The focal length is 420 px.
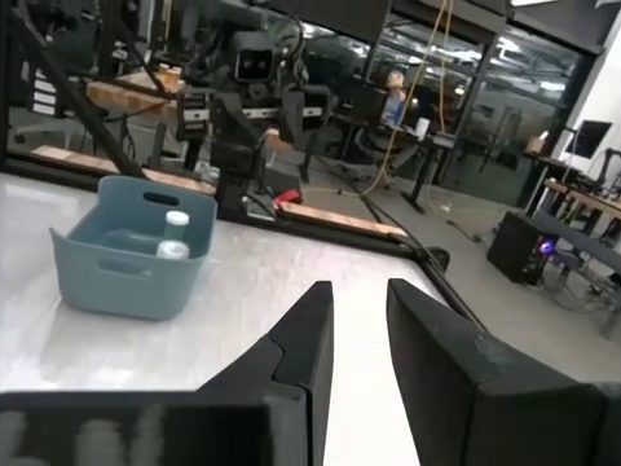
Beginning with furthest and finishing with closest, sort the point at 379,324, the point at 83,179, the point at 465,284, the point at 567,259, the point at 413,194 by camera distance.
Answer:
the point at 413,194 > the point at 567,259 > the point at 465,284 > the point at 83,179 > the point at 379,324

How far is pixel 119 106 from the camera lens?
1747mm

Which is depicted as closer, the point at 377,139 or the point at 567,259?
the point at 567,259

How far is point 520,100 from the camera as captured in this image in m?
4.90

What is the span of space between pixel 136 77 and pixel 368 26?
133.31 inches

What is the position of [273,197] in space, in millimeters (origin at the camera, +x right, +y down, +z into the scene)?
(-65, -64, 761)

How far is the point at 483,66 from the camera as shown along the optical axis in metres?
4.78

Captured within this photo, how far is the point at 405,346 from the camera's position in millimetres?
88

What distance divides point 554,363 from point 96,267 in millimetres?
2766

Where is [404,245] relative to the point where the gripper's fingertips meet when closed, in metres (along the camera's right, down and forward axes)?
(0.169, 0.006, 0.709)

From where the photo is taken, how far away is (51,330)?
381 mm

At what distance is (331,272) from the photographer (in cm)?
65.1

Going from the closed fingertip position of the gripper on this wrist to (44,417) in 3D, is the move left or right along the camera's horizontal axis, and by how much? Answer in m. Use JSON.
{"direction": "left", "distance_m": 0.037}

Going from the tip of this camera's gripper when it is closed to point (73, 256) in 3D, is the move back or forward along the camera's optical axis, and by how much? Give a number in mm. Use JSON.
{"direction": "forward", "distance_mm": 270}

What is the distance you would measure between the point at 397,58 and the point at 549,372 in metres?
5.13

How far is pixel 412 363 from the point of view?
85 millimetres

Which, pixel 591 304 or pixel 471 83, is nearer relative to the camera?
pixel 591 304

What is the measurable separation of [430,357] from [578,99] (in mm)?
6010

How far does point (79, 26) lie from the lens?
7.508 feet

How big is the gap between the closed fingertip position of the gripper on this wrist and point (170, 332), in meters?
0.36

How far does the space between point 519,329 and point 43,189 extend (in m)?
2.87

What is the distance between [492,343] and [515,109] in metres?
5.65

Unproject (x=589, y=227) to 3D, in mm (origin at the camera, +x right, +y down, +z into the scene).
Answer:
(2563, -54, 3728)

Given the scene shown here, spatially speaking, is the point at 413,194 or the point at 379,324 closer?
the point at 379,324

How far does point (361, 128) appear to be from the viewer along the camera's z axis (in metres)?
4.42

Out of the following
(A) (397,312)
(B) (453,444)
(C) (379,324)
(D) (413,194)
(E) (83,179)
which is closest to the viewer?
(B) (453,444)

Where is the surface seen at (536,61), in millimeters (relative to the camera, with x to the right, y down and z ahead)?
(2647, -2008, 4770)
